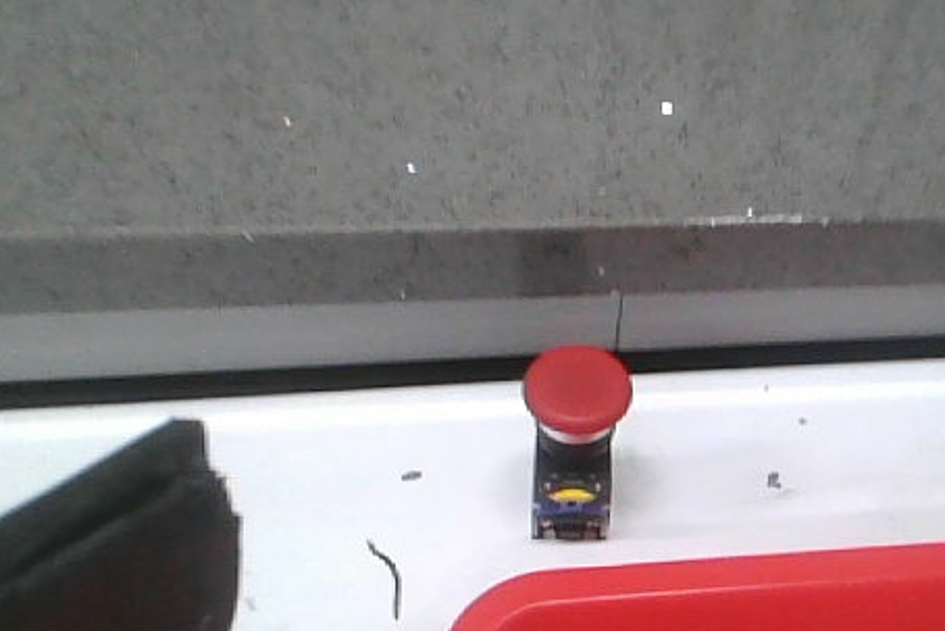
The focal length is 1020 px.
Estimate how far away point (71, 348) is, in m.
0.41
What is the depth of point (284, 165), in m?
0.40
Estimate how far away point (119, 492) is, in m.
0.08
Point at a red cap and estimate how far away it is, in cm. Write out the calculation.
Location: (577, 384)
Opposite edges: (523, 390), (631, 390)
Span in the image = 631 - 523 = 108 px
Physical span ≈ 3.7 cm
Depth = focal length · physical span / span in the image = 1020 · 3.7 / 108 = 34.9 cm
